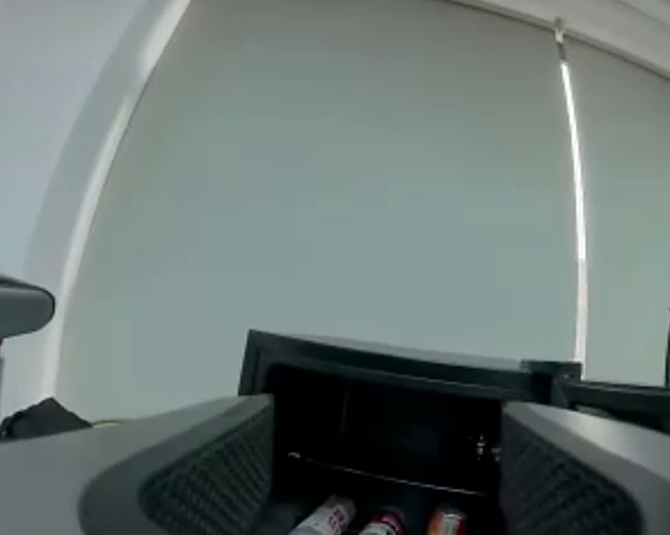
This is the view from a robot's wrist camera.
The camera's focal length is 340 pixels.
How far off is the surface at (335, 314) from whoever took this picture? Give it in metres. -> 1.121 m.
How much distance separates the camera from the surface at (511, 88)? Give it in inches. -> 50.2 in.
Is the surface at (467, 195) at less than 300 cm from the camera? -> Yes.
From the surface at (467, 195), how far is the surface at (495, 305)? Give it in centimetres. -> 41.4 cm.
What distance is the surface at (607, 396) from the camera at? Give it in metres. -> 0.246 m.
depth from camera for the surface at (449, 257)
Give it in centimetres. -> 114.8 cm.
